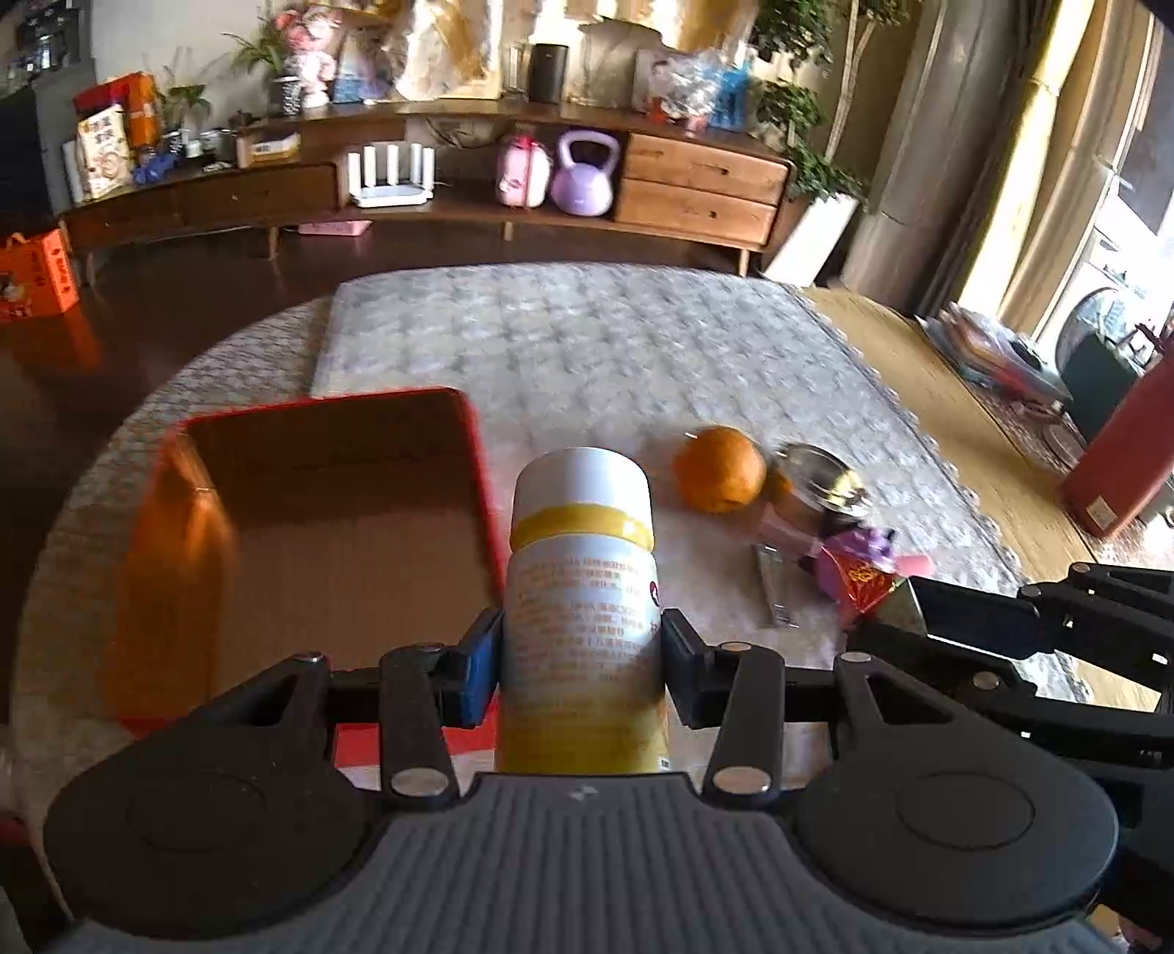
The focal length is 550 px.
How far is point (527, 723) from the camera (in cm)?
11.3
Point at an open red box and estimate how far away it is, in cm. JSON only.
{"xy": [478, 470], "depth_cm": 27.4}
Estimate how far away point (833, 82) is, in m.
1.30
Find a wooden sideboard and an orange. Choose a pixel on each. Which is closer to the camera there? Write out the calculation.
Wooden sideboard: at (698, 184), depth ≈ 146.1 cm
Orange: at (720, 470), depth ≈ 31.9 cm
Compare the depths: 31.9 < 146.1
Closer to the camera: orange
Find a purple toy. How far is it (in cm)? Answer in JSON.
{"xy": [859, 551], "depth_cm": 28.9}
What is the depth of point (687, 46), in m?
1.29
